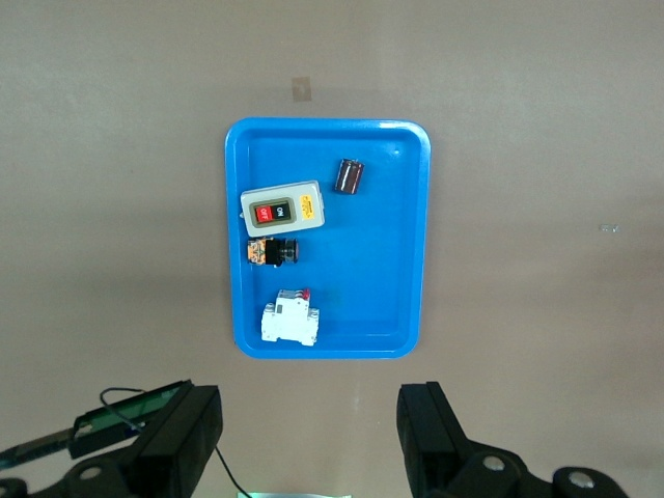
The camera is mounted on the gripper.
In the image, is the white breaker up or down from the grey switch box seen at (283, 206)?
down
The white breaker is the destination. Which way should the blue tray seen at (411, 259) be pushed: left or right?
left
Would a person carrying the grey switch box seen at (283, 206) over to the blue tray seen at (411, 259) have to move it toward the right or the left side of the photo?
right
